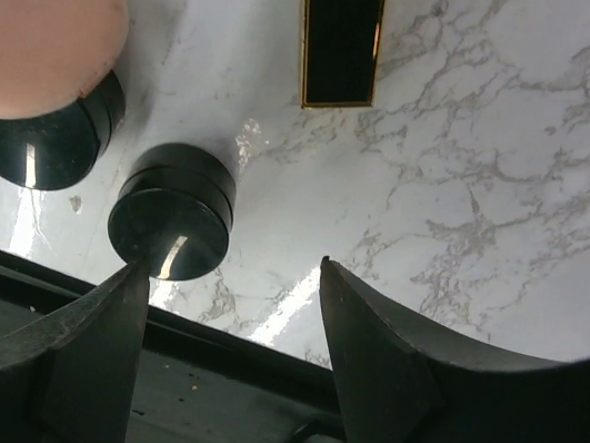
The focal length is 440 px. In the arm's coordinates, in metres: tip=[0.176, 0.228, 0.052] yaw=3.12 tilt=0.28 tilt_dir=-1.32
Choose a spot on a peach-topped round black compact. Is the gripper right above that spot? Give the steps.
Peach-topped round black compact: at (19, 53)
Where the gripper would land: (240, 210)
Gap right in the image ≈ -0.057 m
Gap up in the image ≈ 0.072 m
Image right, in the arm's axes = (cos(yaw), sin(yaw)) = (cos(3.12), sin(3.12)) = (-1.000, 0.022)
Image up, in the arm's axes = (-sin(yaw), cos(yaw)) = (-0.022, -1.000)
Move = gap right × image right + gap up × image up = -0.057 × (-1.000, 0.022) + 0.072 × (-0.022, -1.000) = (0.055, -0.073) m
New position = tip + move = (0.176, 0.228) + (0.055, -0.073) = (0.231, 0.155) m
Distance to move = √(0.055² + (-0.073)²) = 0.091 m
Lined up (within 0.02 m)? 0.091 ≥ 0.02, so no
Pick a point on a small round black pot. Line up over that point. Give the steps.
Small round black pot: at (172, 214)
Where the gripper would land: (240, 210)
Gap right in the image ≈ -0.022 m
Gap up in the image ≈ 0.015 m
Image right, in the arm's axes = (cos(yaw), sin(yaw)) = (cos(3.12), sin(3.12)) = (-1.000, 0.022)
Image up, in the arm's axes = (-sin(yaw), cos(yaw)) = (-0.022, -1.000)
Move = gap right × image right + gap up × image up = -0.022 × (-1.000, 0.022) + 0.015 × (-0.022, -1.000) = (0.022, -0.015) m
New position = tip + move = (0.176, 0.228) + (0.022, -0.015) = (0.198, 0.213) m
Distance to move = √(0.022² + (-0.015)²) = 0.027 m
Lined up already (within 0.02 m)? 0.027 ≥ 0.02, so no
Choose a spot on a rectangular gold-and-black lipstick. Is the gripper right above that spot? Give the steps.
Rectangular gold-and-black lipstick: at (345, 38)
Where the gripper would land: (240, 210)
Gap right in the image ≈ 0.031 m
Gap up in the image ≈ 0.073 m
Image right, in the arm's axes = (cos(yaw), sin(yaw)) = (cos(3.12), sin(3.12)) = (-1.000, 0.022)
Image up, in the arm's axes = (-sin(yaw), cos(yaw)) = (-0.022, -1.000)
Move = gap right × image right + gap up × image up = 0.031 × (-1.000, 0.022) + 0.073 × (-0.022, -1.000) = (-0.033, -0.072) m
New position = tip + move = (0.176, 0.228) + (-0.033, -0.072) = (0.143, 0.156) m
Distance to move = √((-0.033)² + (-0.072)²) = 0.079 m
Lined up (within 0.02 m)? 0.079 ≥ 0.02, so no
